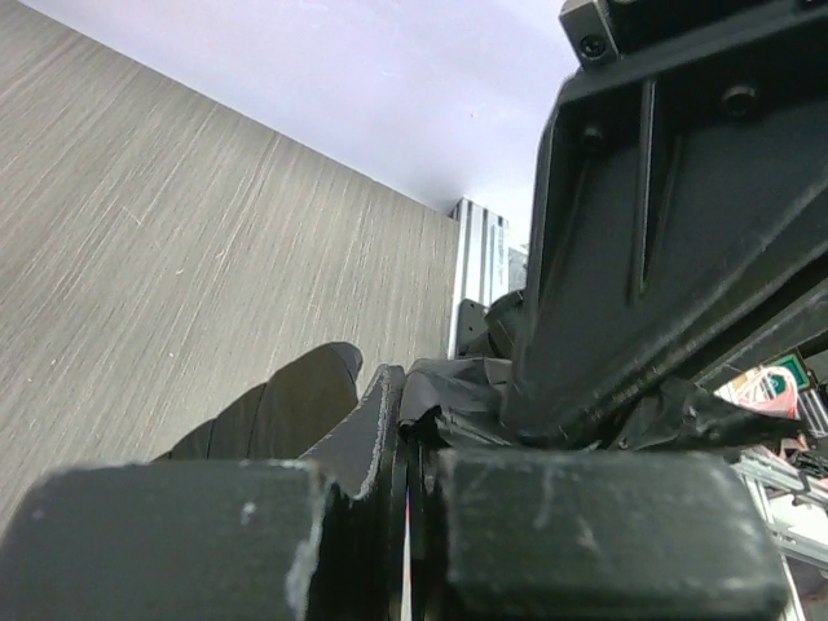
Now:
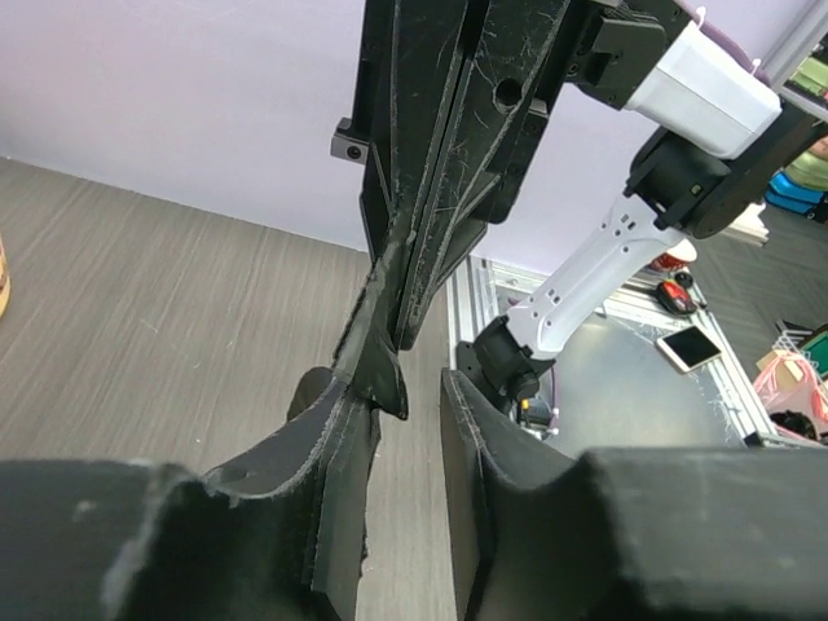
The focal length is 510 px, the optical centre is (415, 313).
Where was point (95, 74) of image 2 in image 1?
out of view
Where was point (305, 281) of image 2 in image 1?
[312, 201]
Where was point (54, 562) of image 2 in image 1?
on the gripper
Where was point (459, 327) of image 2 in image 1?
[466, 283]
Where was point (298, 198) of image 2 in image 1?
[318, 107]
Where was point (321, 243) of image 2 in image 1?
[335, 163]
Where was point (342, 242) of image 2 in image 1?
[356, 166]
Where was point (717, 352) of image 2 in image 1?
hidden
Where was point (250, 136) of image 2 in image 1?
[278, 22]
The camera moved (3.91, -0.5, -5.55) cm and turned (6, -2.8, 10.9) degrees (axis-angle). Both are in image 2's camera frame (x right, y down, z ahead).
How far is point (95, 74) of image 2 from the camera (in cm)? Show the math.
Same point in image 1: out of view, so can't triangulate
Depth by eye ≈ 67.3 cm
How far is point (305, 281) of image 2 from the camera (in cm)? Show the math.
Same point in image 1: (312, 201)
Lens distortion: small
Without the rotation = (312, 201) rotated by (-6, 2.8, -10.9) degrees = (325, 275)
Parallax in x = 325 - 305 = 20 px
Pixels from centre = 325 - 415 = -90 px
Depth = (focal length * move right - pixels from centre * move ahead) / parallax = (510 * 3.91 - (-90) * (-5.55)) / 20 = (1994.1 - 499.5) / 20 = 1494.6 / 20 = 74.7 cm
